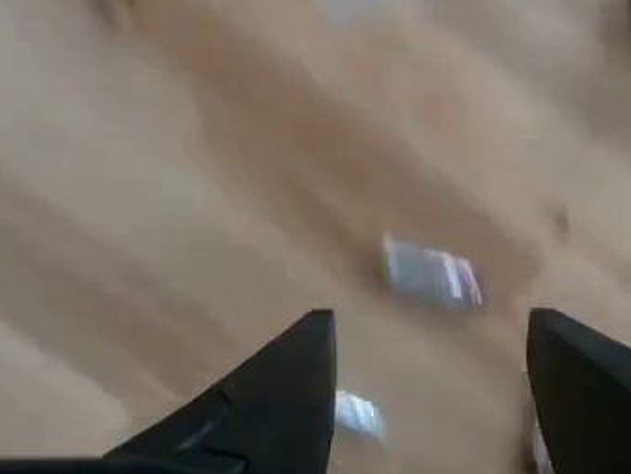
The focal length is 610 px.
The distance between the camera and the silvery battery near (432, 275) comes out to 27.4 cm.
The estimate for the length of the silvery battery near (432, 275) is 4.5 cm.
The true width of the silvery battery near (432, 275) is 2.3 cm.
